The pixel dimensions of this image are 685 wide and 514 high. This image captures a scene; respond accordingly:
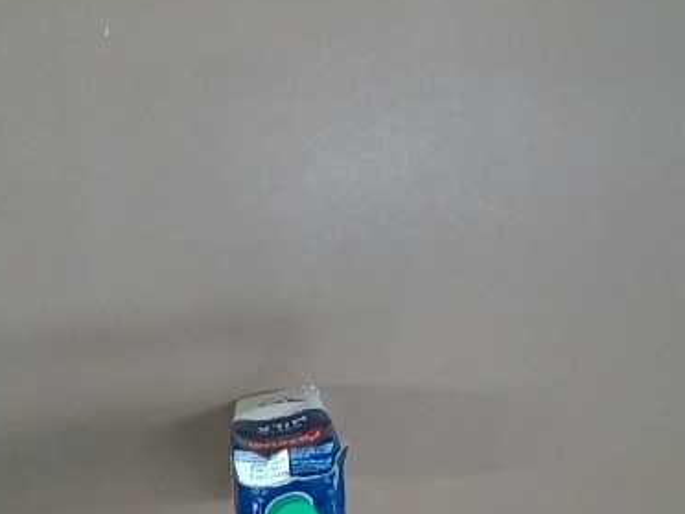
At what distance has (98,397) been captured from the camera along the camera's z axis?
61.6cm

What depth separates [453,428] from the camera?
2.116ft

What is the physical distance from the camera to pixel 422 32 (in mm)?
626

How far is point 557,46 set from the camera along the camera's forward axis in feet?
2.088

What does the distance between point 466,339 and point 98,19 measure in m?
0.423

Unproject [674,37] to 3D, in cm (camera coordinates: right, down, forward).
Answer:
(29.1, -19.2, 64.5)

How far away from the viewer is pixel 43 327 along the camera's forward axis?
0.610 m

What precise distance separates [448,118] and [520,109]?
0.064m

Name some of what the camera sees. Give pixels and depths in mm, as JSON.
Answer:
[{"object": "milk", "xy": [290, 490], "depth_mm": 431}]

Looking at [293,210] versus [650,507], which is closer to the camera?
[293,210]

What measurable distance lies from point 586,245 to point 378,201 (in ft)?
0.626

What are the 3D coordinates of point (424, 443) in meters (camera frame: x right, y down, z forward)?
(0.074, 0.169, 0.644)

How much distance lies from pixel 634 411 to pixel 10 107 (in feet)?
2.022

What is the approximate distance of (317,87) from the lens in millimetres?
621

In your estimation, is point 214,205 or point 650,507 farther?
point 650,507

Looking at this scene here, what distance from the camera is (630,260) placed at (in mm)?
651

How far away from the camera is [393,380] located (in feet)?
2.094
